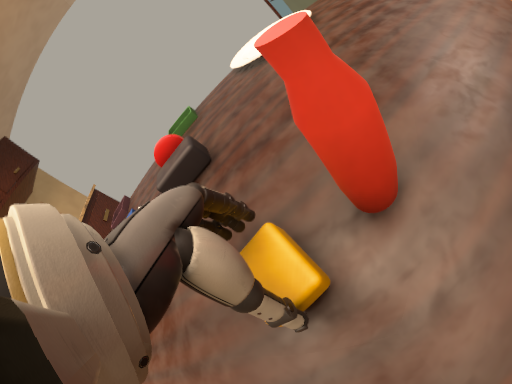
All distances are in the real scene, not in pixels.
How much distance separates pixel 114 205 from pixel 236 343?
3.039 m

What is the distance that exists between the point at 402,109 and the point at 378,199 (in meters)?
0.106

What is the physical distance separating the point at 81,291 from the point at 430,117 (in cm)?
22.3

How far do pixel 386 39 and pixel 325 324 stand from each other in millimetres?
345

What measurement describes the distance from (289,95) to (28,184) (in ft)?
11.340

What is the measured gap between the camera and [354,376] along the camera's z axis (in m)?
0.086

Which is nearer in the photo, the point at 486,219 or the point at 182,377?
the point at 486,219

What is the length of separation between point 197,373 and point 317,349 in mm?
141

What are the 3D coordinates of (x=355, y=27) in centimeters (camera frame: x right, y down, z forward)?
(17.6, -29.0, 25.9)

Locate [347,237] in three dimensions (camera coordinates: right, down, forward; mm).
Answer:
(67, 33, 141)

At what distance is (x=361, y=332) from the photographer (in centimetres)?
10.1

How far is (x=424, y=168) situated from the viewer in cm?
11.9

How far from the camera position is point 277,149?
0.240 metres

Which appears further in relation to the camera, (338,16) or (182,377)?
(338,16)

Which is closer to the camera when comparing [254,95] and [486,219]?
[486,219]

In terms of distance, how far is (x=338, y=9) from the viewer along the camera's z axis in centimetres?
34.0

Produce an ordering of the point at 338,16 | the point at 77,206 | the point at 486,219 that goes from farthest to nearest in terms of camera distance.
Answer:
the point at 77,206, the point at 338,16, the point at 486,219

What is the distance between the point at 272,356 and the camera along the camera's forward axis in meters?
0.128

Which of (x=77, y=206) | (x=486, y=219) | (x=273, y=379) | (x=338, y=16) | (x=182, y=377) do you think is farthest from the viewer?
(x=77, y=206)

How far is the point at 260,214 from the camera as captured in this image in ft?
0.688

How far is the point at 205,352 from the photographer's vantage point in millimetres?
166

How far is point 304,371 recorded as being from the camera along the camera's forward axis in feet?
0.352

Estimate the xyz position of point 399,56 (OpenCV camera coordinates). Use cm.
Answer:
(17.4, -16.4, 17.3)
